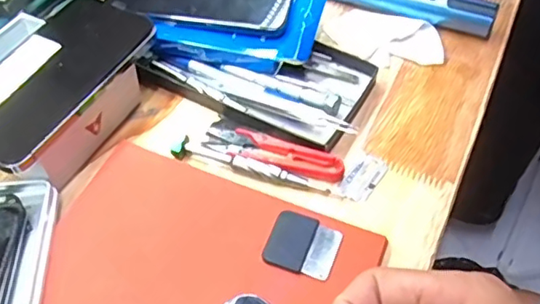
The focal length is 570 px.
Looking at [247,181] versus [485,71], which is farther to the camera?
[485,71]

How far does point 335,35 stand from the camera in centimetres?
48.7

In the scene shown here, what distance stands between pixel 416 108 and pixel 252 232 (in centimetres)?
17.1

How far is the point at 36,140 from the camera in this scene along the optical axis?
1.129ft

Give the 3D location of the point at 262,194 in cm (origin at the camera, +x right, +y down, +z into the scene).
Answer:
(-0.5, 2.8, 38.0)

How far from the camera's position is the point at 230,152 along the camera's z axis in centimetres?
40.3

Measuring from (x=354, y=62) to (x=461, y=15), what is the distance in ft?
0.34

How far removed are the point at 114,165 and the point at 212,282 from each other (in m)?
0.11

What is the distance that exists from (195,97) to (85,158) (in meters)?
0.09

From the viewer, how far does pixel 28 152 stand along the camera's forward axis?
338 mm

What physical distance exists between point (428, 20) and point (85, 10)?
0.921ft

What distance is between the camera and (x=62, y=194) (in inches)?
15.12

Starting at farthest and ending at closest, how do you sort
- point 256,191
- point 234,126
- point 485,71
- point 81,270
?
1. point 485,71
2. point 234,126
3. point 256,191
4. point 81,270

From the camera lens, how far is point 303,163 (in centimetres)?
39.6

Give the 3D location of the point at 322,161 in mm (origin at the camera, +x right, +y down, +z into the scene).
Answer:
(37, 7, 397)

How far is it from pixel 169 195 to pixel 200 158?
3.6 cm

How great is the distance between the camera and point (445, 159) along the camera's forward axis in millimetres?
408

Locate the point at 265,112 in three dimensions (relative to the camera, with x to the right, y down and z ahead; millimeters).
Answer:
(-3, -29, 424)

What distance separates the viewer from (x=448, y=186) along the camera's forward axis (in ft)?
1.29

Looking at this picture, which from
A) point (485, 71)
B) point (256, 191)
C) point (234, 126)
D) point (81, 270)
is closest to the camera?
point (81, 270)

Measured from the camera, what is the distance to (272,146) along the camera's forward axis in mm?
406

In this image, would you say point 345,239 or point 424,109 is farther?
point 424,109
